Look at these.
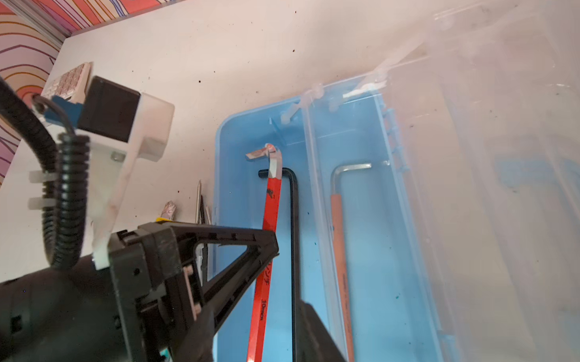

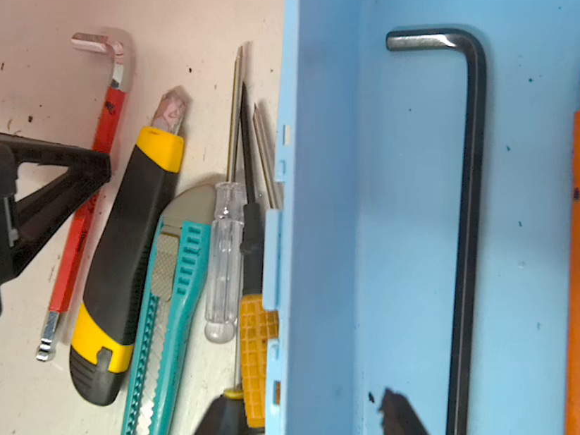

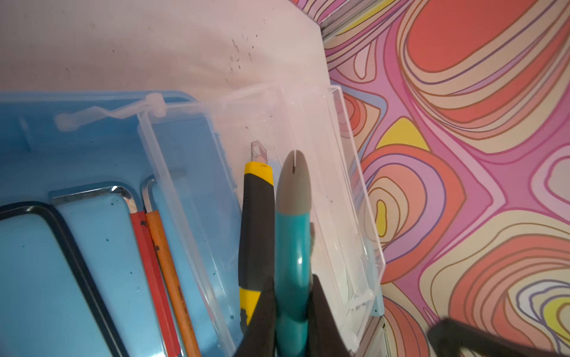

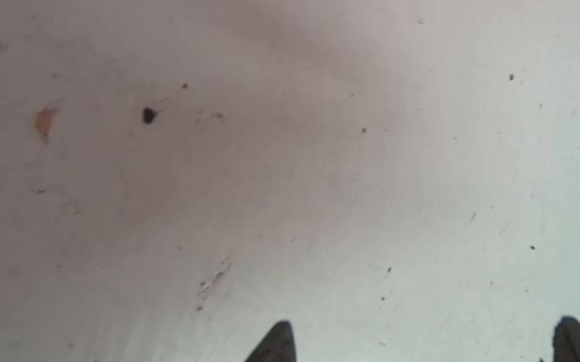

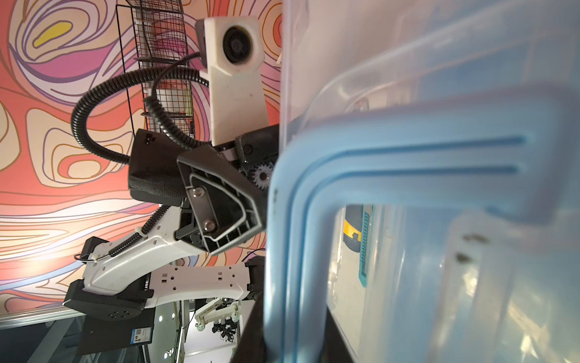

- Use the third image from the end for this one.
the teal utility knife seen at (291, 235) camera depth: 3 inches.
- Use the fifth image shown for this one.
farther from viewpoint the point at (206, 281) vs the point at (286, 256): The point at (206, 281).
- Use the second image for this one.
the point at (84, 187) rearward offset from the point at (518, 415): 3 inches.
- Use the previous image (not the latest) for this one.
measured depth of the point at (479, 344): 7 inches.
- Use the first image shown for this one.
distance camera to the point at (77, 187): 4 inches.
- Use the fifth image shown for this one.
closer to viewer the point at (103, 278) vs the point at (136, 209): The point at (103, 278).
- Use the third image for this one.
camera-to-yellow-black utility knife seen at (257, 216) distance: 7 inches.
